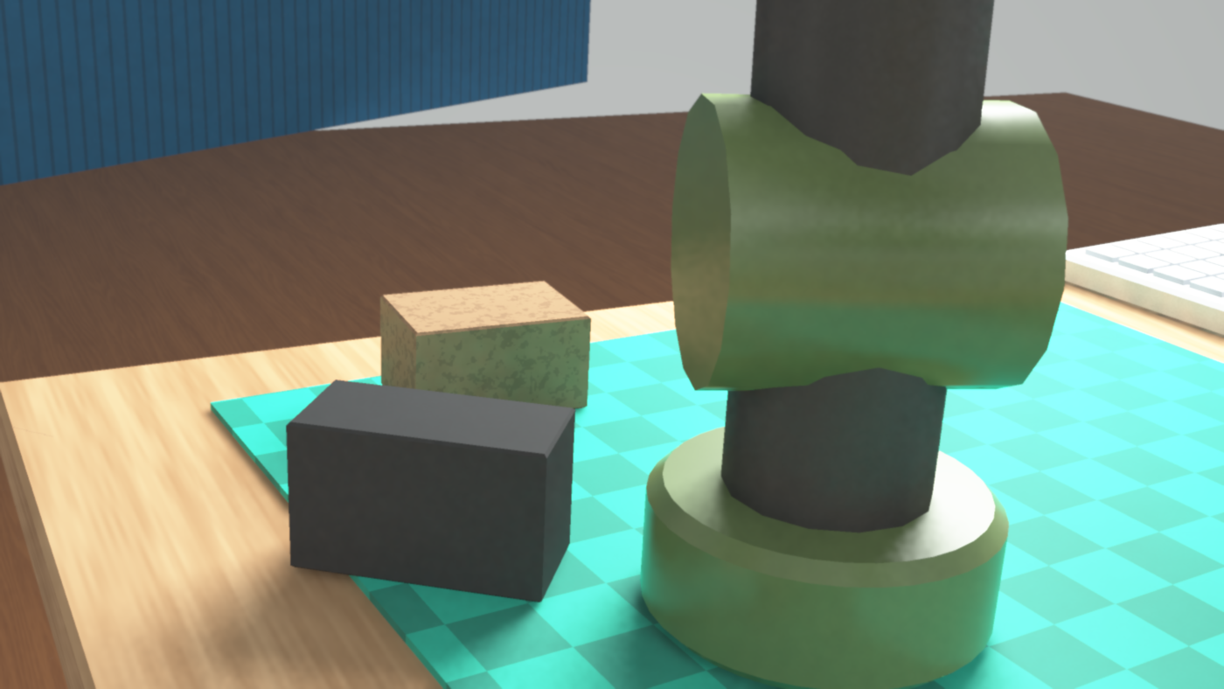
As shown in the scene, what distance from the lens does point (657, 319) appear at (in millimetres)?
594

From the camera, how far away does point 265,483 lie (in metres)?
0.431

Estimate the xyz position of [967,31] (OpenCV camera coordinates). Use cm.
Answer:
(7.6, -6.7, 30.5)

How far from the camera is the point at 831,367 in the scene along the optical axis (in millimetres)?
320

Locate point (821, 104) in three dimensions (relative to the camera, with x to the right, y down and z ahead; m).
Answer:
(0.045, -0.052, 0.308)

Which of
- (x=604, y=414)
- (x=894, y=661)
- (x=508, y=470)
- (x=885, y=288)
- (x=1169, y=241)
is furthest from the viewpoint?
(x=1169, y=241)

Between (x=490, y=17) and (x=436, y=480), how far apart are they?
5.185 metres

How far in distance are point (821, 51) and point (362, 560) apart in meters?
0.176

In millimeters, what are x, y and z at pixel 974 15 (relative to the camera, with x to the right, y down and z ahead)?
(78, -71, 306)

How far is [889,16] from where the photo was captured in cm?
29.9

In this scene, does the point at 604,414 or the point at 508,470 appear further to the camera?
the point at 604,414

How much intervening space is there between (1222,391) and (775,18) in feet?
1.022

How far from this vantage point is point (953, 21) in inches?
11.92

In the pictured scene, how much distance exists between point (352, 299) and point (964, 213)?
2.883 m

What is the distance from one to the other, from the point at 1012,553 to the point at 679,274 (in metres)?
0.134

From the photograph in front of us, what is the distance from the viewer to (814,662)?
1.071 feet

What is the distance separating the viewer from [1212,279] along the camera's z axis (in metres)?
0.630

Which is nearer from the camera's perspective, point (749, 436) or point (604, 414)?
point (749, 436)

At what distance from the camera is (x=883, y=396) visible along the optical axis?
1.066ft

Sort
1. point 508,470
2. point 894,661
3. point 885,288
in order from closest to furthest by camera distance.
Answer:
point 885,288 → point 894,661 → point 508,470

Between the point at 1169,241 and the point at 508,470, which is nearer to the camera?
the point at 508,470

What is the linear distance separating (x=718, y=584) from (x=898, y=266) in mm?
85

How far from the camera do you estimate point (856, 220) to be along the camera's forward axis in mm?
304
